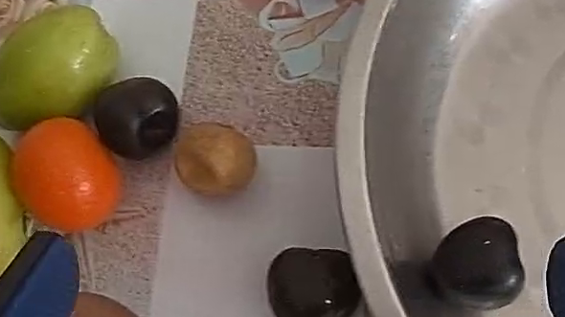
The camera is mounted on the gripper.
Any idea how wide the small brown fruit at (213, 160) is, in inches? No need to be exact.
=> Roughly 1 in.
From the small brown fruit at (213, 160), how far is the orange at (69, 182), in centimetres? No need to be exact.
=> Roughly 4 cm.
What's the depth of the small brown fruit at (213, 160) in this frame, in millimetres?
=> Roughly 170 mm.
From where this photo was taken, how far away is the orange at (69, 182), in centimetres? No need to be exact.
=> Roughly 16 cm.
